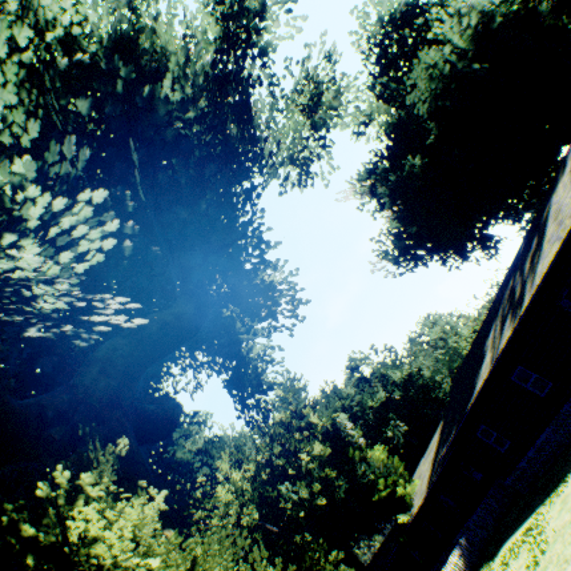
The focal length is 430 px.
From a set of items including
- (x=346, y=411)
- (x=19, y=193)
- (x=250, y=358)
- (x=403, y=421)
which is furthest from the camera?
(x=403, y=421)

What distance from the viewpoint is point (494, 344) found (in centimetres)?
2330

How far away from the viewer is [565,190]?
20035mm

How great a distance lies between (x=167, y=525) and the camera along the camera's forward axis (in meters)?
11.1

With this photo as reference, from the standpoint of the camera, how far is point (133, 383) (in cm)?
1538

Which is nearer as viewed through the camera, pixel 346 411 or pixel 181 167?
pixel 181 167

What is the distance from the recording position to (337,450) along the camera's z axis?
43525 millimetres

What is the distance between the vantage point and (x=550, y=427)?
22.9 metres

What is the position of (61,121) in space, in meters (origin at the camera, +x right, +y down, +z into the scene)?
(-7.87, -5.74, 14.36)

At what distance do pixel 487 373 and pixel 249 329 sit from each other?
41.8 feet

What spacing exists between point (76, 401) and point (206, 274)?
6.94 meters

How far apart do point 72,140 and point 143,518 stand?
34.2 feet

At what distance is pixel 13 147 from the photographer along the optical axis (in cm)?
1152

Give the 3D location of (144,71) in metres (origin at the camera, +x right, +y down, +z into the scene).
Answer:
(-6.68, -10.06, 19.61)

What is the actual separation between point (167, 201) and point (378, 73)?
29.8 m

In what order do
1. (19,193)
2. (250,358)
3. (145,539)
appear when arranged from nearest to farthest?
(145,539) → (19,193) → (250,358)

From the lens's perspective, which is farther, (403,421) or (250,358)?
(403,421)

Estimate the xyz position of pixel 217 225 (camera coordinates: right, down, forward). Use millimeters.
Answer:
(-2803, -2417, 17040)

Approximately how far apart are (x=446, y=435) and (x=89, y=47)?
28738mm

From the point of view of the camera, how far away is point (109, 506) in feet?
21.2

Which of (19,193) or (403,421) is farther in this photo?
(403,421)

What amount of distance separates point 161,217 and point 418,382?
4559cm

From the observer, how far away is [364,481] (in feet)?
133
